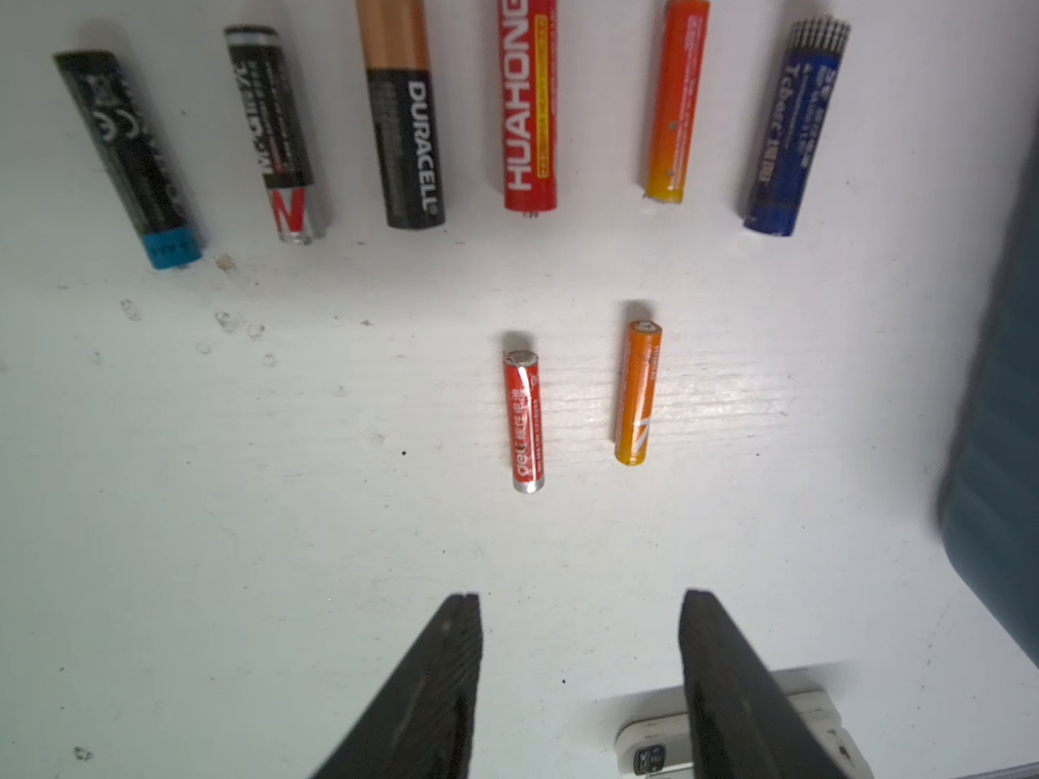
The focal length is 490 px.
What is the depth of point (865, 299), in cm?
15.4
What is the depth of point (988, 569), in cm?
16.5
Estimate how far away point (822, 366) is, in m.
0.16
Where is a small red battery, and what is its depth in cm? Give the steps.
Position in the image: (525, 420)
Endpoints: (519, 350), (530, 492)
Size in the image = sqrt((530 - 519)^2 + (492 - 350)^2) = 142 px
Actual size ≈ 4.4 cm
Depth = focal length * actual size / size in the image = 490 * 4.4 / 142 = 15.2 cm
